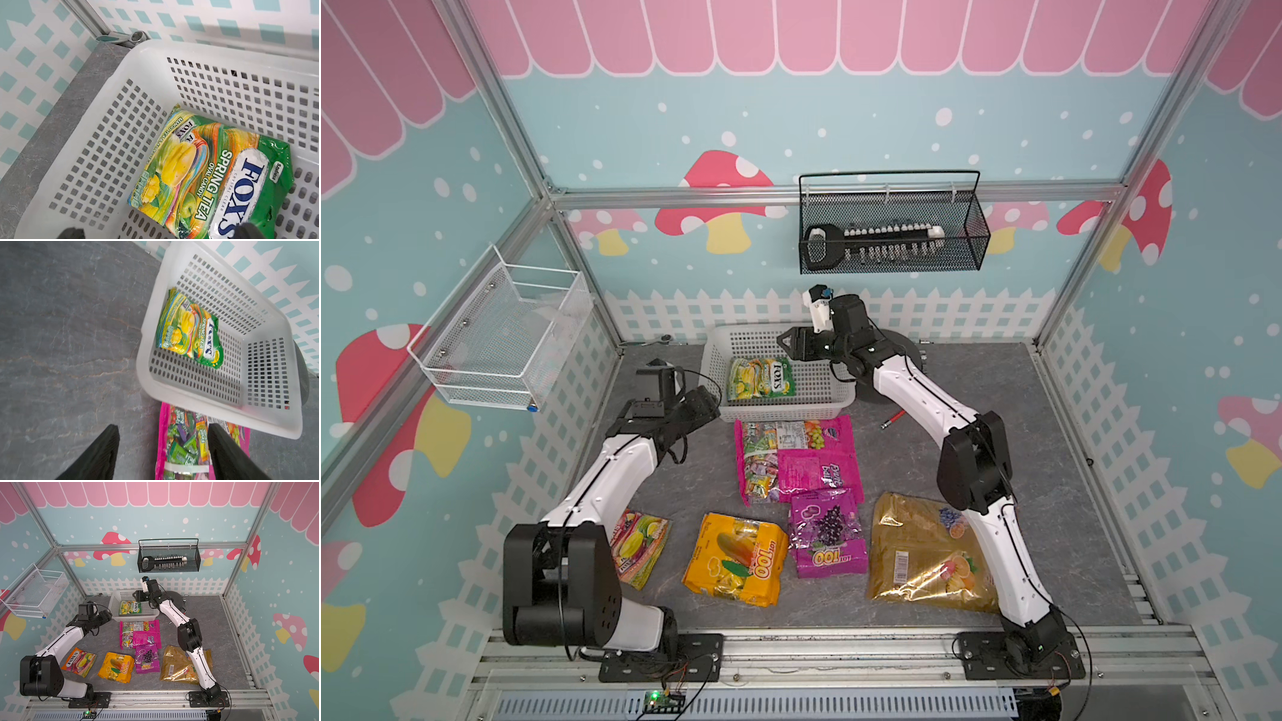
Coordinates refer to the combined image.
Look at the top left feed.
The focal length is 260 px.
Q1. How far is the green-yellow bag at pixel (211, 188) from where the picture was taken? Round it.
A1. roughly 28 cm

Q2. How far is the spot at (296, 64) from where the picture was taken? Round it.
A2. roughly 21 cm

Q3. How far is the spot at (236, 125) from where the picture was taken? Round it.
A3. roughly 32 cm

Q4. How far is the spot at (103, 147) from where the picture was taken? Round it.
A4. roughly 33 cm

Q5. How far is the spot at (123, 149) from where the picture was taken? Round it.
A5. roughly 34 cm

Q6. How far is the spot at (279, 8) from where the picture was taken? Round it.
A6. roughly 29 cm

